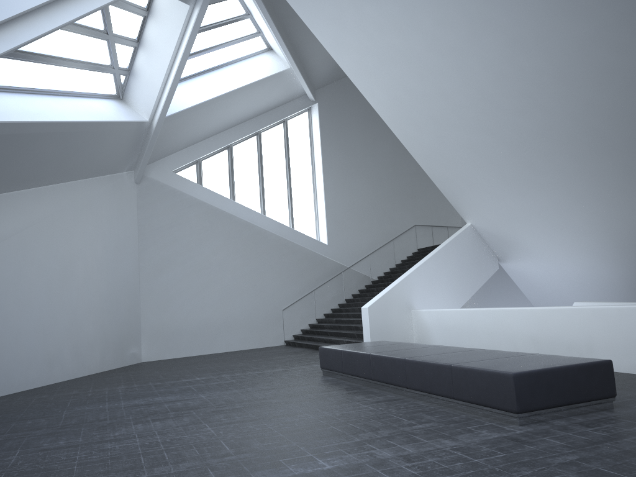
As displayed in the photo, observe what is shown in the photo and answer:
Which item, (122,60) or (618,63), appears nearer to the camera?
(618,63)

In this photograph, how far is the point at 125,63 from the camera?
14.9 m

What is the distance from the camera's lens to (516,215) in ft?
50.5

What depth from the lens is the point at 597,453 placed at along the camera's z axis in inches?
190

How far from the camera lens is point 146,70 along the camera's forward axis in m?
15.0

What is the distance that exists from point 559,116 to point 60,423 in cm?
993

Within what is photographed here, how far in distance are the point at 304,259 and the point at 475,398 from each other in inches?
581

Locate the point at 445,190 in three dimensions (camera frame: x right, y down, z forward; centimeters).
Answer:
(398, -149, 1725)

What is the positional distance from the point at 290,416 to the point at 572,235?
10.1m

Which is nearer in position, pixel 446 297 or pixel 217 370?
pixel 217 370

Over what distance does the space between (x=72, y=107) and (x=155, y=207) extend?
5.17 metres

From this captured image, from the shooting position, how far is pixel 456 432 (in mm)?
5869

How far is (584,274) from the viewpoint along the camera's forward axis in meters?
15.8

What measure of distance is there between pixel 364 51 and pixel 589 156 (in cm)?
557

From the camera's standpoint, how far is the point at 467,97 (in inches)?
468

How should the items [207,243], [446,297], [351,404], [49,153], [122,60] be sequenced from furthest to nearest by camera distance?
[207,243] > [446,297] > [122,60] > [49,153] > [351,404]

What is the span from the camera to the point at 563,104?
10.0 metres

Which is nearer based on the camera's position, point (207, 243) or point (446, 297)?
point (446, 297)

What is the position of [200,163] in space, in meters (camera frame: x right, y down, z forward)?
(-4.15, -2.68, 19.54)

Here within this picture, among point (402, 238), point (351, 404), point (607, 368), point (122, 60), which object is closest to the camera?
point (607, 368)

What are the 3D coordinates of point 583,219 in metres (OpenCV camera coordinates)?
(6.32, -0.45, 13.10)

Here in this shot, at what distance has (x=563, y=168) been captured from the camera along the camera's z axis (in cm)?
1180

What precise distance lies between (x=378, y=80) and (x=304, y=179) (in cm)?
889
